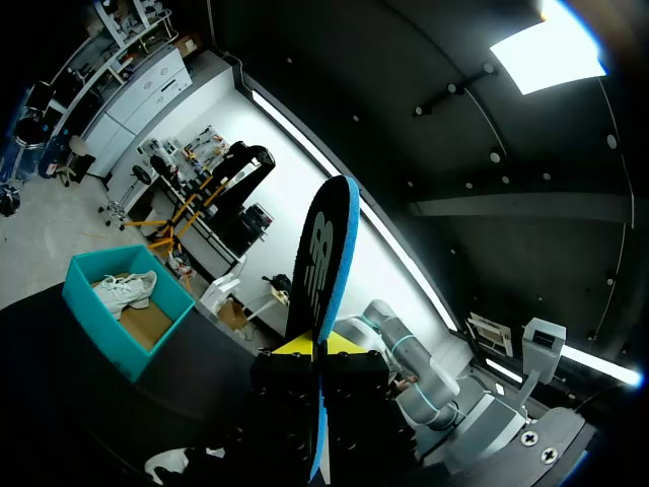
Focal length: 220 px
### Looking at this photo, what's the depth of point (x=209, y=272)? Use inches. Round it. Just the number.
115

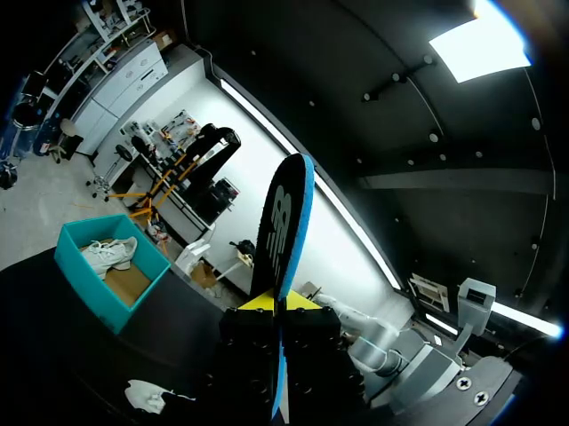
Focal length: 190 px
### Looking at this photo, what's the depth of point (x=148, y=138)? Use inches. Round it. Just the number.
96

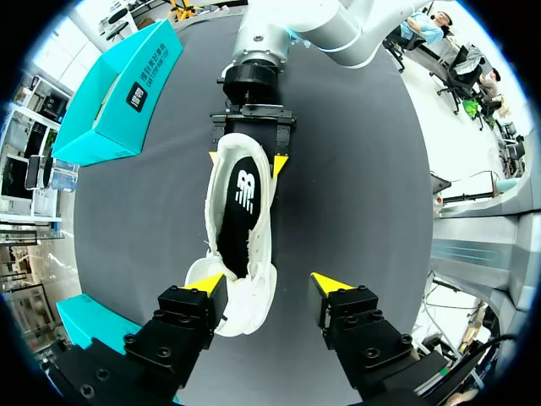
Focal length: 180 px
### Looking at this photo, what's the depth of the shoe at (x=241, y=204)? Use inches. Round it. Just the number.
10

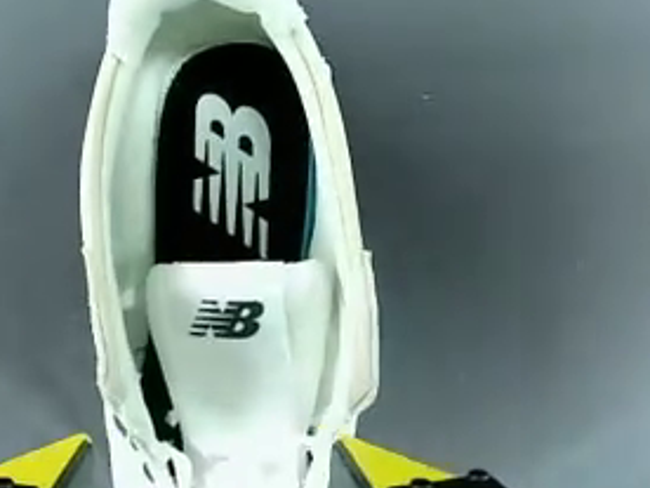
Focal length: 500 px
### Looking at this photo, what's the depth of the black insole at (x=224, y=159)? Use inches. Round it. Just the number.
7

